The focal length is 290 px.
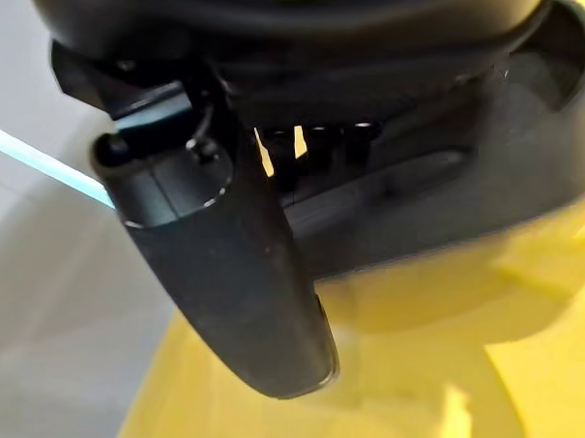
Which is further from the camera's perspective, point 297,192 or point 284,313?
point 297,192

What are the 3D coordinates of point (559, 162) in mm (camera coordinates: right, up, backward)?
(99, 21, -108)

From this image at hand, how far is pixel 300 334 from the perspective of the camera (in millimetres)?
77

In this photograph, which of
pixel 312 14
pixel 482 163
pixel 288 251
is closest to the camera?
pixel 312 14

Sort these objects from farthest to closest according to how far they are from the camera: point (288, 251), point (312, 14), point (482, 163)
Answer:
point (482, 163) > point (288, 251) > point (312, 14)

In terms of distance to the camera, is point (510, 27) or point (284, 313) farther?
point (284, 313)

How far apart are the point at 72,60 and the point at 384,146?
0.11 meters

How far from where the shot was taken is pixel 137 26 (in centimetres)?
4.4

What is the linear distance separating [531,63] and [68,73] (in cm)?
15.4

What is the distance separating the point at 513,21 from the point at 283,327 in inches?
2.90

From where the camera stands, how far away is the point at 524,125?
0.360ft

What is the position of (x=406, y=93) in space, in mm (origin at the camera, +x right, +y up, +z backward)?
(24, 26, -63)

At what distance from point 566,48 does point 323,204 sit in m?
0.11

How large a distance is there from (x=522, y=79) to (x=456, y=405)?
0.13 m

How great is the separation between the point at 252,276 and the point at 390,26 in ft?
0.17

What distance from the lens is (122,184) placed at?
0.05 m

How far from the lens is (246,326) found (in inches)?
2.67

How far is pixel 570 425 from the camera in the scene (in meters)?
0.09

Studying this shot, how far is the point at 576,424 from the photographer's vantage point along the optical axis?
3.62 inches

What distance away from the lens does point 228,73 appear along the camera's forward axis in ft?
0.18

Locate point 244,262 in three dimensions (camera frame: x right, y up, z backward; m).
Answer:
(-0.010, -0.009, -0.060)

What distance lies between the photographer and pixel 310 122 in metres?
0.08

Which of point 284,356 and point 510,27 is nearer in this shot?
point 510,27
